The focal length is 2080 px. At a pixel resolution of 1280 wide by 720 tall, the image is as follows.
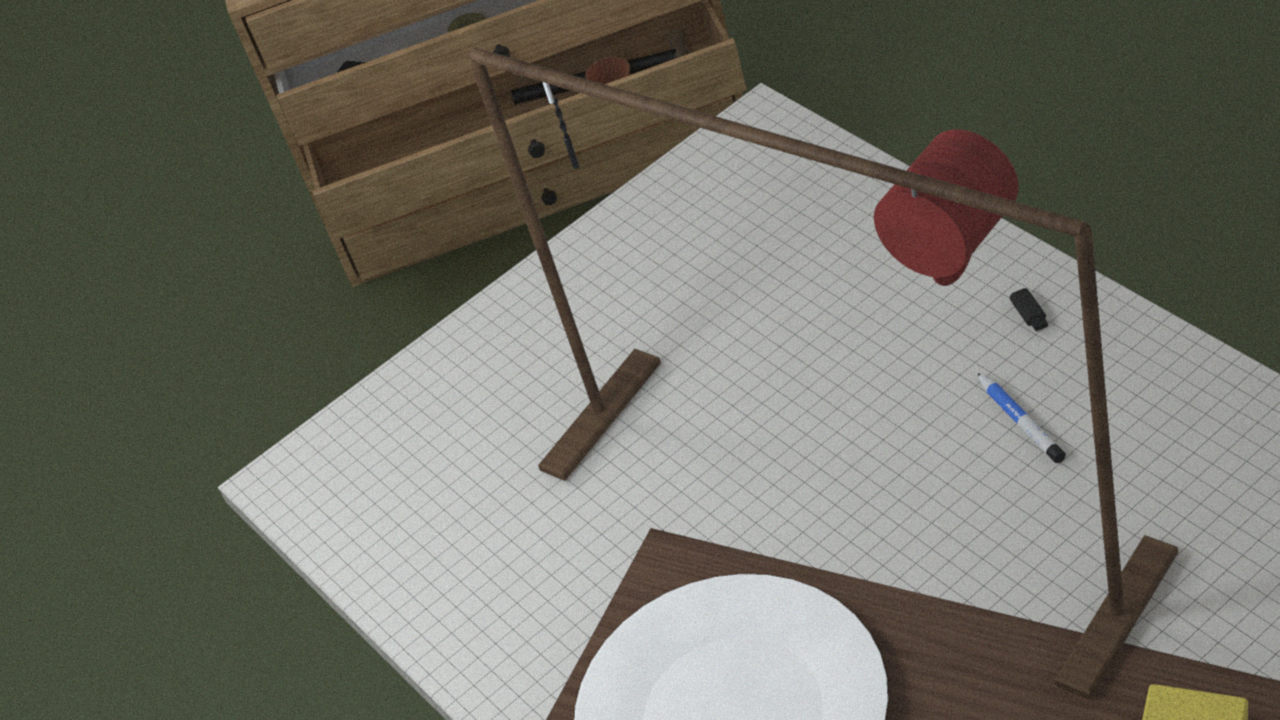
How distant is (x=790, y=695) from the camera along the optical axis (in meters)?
1.700

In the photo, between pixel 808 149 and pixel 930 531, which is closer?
pixel 808 149

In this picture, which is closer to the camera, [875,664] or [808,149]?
[808,149]

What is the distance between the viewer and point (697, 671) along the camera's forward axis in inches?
68.34

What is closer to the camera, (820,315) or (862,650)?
(862,650)

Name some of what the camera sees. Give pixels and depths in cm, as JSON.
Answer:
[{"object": "plug", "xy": [1029, 309], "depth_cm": 192.2}, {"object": "marker", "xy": [1022, 419], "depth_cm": 183.5}]

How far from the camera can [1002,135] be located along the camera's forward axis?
347.4 centimetres

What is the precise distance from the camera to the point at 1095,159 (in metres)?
3.387

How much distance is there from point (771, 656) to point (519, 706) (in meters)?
0.218

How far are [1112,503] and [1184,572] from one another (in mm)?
174

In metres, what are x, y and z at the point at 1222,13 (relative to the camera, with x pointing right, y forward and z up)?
(0.999, 3.561, 0.594)

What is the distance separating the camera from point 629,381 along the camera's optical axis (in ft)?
6.459

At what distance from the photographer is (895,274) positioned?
6.585 ft

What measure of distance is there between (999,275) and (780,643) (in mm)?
457

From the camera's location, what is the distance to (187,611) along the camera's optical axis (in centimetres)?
315.3

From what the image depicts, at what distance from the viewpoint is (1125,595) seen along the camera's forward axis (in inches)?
66.33

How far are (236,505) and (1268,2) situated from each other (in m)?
2.268

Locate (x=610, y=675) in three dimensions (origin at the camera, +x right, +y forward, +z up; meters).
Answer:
(-0.025, 1.739, -0.264)
